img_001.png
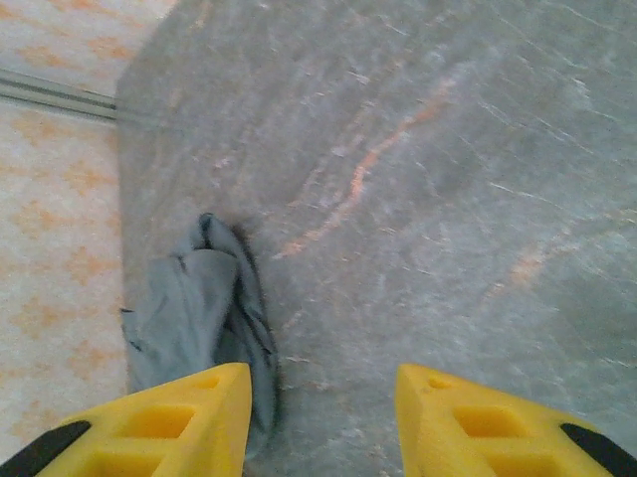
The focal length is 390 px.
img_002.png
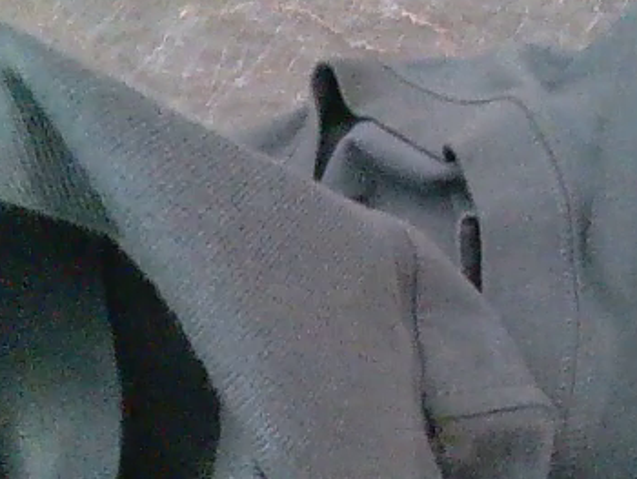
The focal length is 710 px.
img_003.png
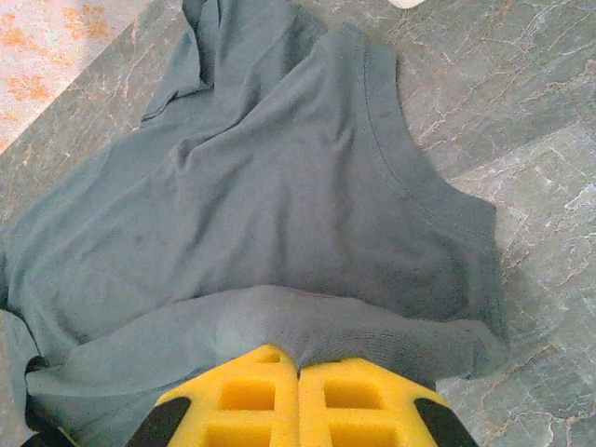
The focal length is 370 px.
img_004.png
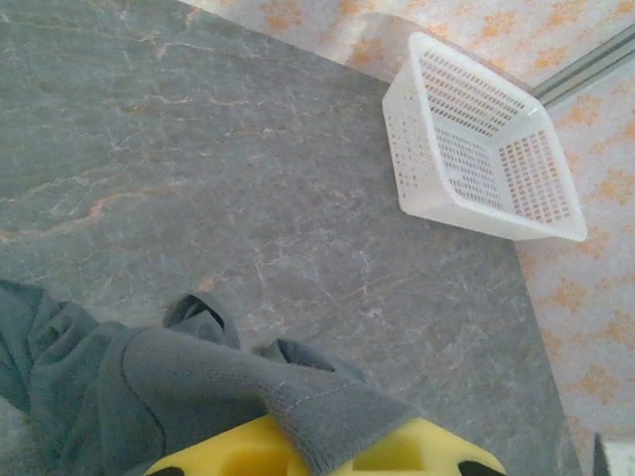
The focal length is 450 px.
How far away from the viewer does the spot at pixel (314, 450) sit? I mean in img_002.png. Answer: 0.076 m
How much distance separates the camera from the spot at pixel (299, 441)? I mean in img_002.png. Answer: 0.074 m
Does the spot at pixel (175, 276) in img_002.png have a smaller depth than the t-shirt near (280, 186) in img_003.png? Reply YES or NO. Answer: YES
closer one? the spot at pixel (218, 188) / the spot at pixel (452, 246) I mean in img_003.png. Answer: the spot at pixel (452, 246)
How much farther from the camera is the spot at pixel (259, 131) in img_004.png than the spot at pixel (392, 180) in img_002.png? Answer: 0.275 m
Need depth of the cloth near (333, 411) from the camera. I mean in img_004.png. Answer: 0.081 m
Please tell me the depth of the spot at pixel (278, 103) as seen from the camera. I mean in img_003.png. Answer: 0.329 m
